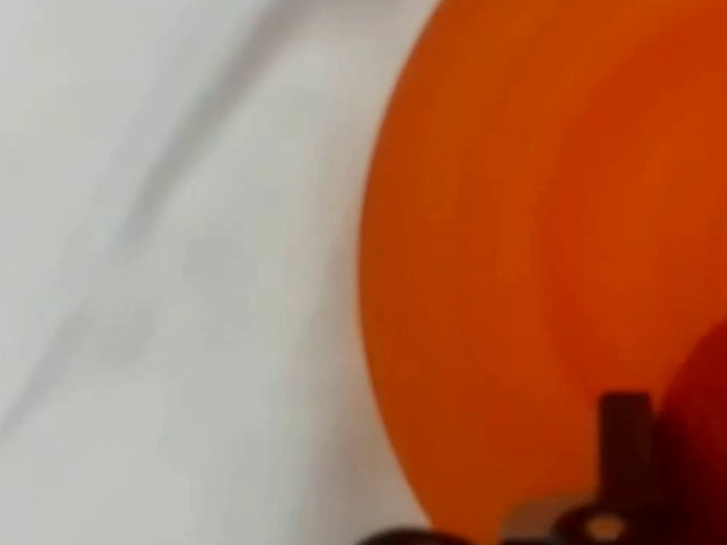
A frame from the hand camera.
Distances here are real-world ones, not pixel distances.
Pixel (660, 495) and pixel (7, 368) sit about 14.0 cm from each other.
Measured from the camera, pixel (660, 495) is 12.8 cm away.
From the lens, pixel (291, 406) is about 20.9 cm away.
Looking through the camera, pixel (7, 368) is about 22.8 cm away.
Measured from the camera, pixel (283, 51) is 20.6 cm away.
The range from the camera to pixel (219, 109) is 21.0 cm.
